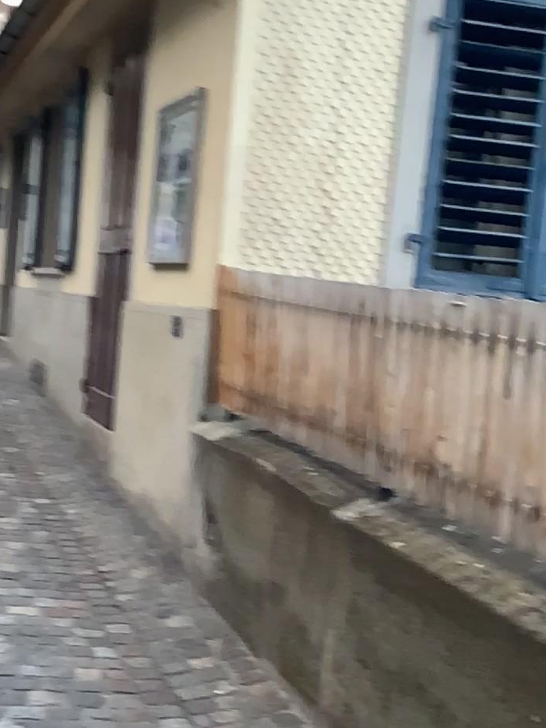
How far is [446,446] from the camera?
3.16 m

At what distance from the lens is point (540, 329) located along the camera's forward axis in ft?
9.03

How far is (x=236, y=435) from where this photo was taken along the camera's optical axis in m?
4.59

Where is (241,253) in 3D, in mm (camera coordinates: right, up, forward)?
(-123, 432, 4919)

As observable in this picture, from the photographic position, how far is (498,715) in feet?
8.63

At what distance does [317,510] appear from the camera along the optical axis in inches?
146

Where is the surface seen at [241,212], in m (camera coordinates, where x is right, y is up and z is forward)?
(-0.12, 0.59, 4.91)

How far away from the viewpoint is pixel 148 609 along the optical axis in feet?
14.7

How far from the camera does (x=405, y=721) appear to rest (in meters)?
3.05

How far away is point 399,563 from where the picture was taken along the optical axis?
10.3 ft

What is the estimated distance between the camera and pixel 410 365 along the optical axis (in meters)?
3.37

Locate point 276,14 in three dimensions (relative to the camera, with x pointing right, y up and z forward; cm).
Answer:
(1, 139, 502)
